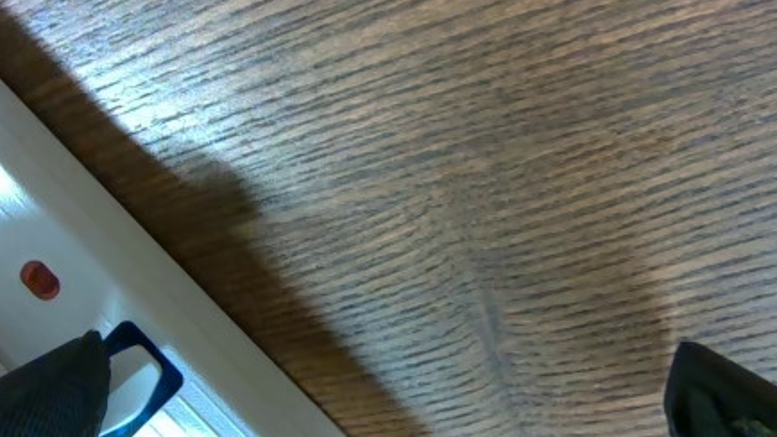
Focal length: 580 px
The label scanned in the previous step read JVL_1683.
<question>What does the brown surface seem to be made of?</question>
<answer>Wood or wood-look laminate</answer>
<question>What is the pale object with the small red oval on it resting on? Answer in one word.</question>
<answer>Table</answer>
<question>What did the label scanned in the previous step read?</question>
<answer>JVL_1683</answer>
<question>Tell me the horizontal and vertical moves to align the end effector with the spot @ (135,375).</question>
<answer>left: 4 centimeters, down: 1 centimeter</answer>
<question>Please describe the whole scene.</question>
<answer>A brown surface with dark wood grain fills most of the view, with a bright reflection near the upper left. A pale object with a red oval and a dark blue outlined shape sits at the lower left and casts a shadow. Dark gripper fingertips show at the lower left and lower right edges.</answer>
